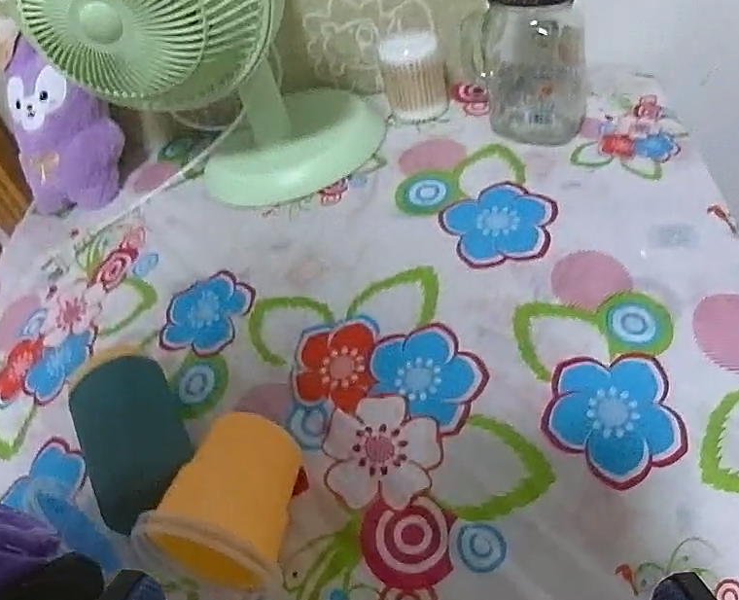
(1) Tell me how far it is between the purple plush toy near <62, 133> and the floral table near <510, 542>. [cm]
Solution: 55.3 centimeters
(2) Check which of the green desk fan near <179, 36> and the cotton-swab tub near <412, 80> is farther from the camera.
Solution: the cotton-swab tub
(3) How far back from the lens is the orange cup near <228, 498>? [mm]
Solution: 257 millimeters
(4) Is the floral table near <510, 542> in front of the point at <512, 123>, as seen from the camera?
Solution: yes
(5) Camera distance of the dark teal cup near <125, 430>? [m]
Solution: 0.313 meters
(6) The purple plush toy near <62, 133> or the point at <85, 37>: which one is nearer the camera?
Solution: the point at <85, 37>
